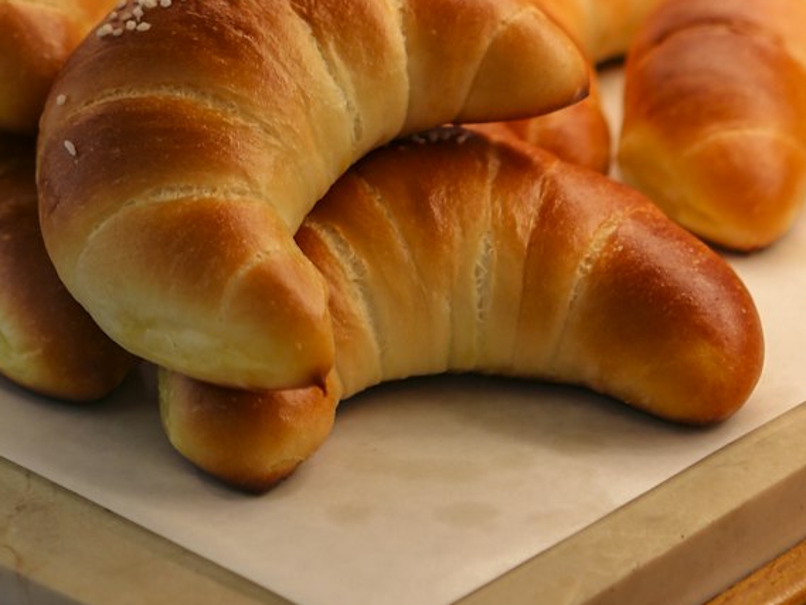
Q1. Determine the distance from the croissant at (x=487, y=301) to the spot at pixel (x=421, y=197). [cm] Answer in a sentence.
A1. It's about 2.9 cm.

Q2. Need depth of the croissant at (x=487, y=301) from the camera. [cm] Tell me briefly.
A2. Estimated at 91.2 cm.

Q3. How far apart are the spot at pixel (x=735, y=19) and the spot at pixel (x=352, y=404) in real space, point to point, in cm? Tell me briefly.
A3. About 15.9 cm apart.

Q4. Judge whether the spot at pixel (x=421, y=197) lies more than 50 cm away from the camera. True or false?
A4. true

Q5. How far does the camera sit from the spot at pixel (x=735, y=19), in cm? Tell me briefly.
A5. About 99.7 cm.

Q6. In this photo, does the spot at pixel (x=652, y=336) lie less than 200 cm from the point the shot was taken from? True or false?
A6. true

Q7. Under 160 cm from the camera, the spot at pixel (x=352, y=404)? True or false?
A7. true

